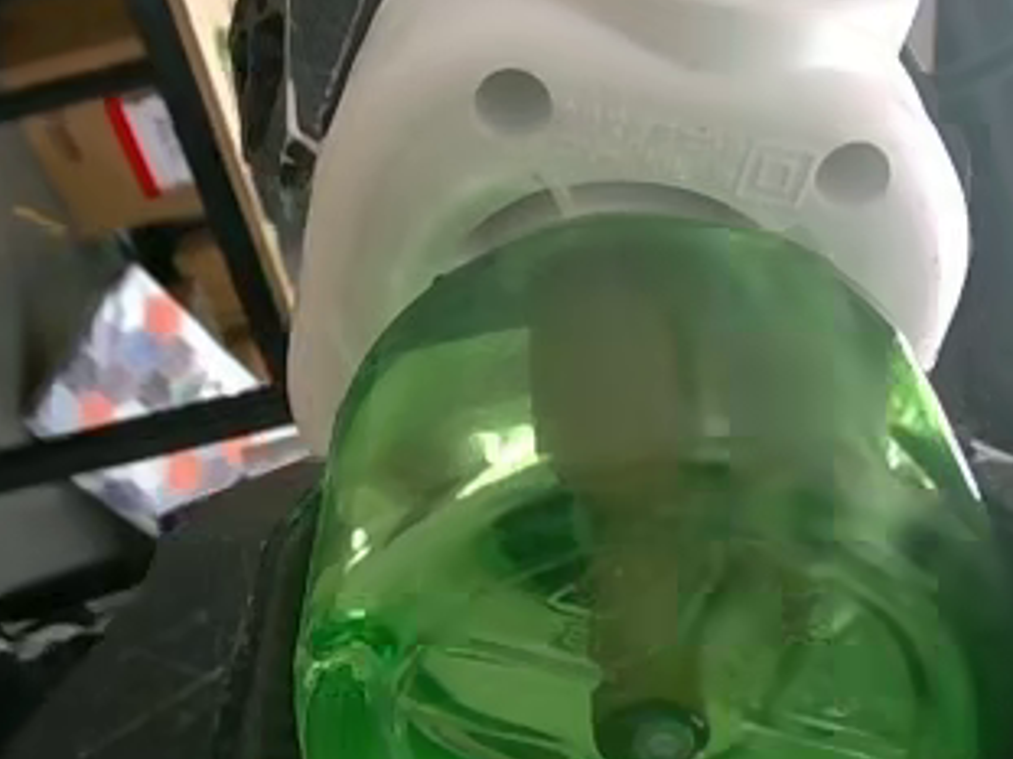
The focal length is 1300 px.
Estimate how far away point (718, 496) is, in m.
0.067
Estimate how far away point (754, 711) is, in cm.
7.5
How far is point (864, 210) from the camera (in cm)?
9.6
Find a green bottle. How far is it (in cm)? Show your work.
Position in the image: (656, 597)
Edges: (322, 525), (987, 636)
Apparent span = √((987 − 322)² + (636 − 525)²) = 674 px
True span ≈ 3.8 cm
Depth = focal length × true span / apparent span = 1300 × 3.8 / 674 = 7.3 cm
